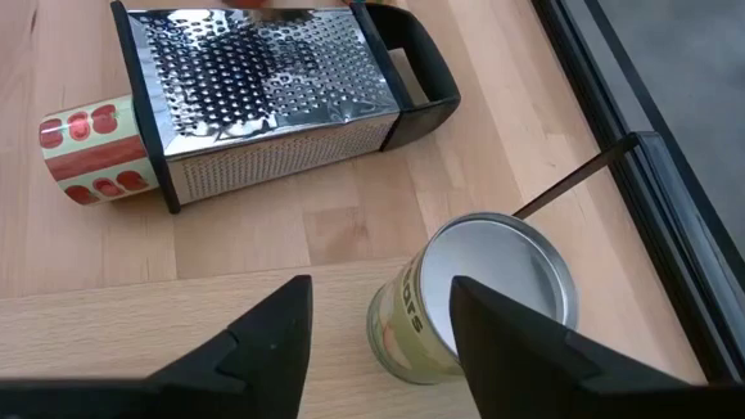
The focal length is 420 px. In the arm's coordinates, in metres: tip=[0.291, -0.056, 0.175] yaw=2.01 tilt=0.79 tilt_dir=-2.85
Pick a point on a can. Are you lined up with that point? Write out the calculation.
Can: at (490, 248)
Spot straight below the gripper: (326, 363)
Gap right in the picture ≈ 0.058 m
Gap up in the picture ≈ 0.036 m
Picture right, in the arm's axes = (cos(yaw), sin(yaw)) = (cos(2.01), sin(2.01)) = (-0.425, 0.905)
Picture up, in the arm's axes = (-sin(yaw), cos(yaw)) = (-0.905, -0.425)
Move = gap right × picture right + gap up × picture up = 0.058 × (-0.425, 0.905) + 0.036 × (-0.905, -0.425) = (-0.057, 0.037) m
New position = tip + move = (0.291, -0.056) + (-0.057, 0.037) = (0.234, -0.019) m
Distance to move = √((-0.057)² + 0.037²) = 0.068 m
Lined up (within 0.02 m)? 0.068 ≥ 0.02, so no
